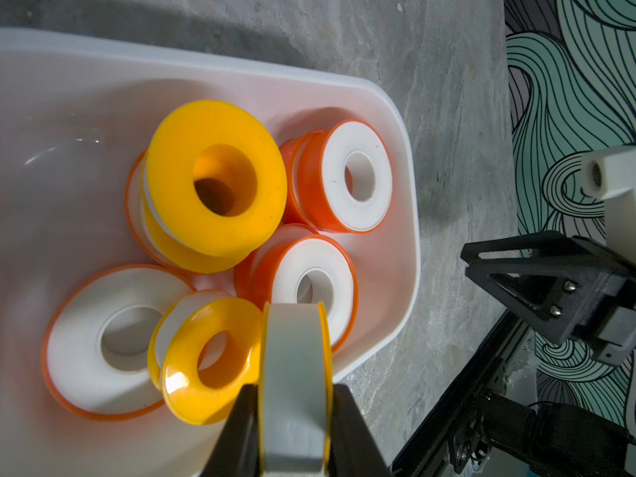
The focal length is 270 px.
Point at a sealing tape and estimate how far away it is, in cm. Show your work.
Position in the image: (214, 235)
Endpoints: (149, 147), (283, 211)
Size in the image = √((283 - 149)² + (211 - 147)²) = 148 px
Actual size ≈ 5.9 cm
Distance from the camera = focal length · actual size / size in the image = 270 · 5.9 / 148 = 10.8 cm
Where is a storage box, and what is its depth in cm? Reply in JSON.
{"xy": [165, 66], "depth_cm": 10.8}
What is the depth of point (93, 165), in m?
0.140
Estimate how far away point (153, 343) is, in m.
0.128
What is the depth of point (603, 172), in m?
0.184
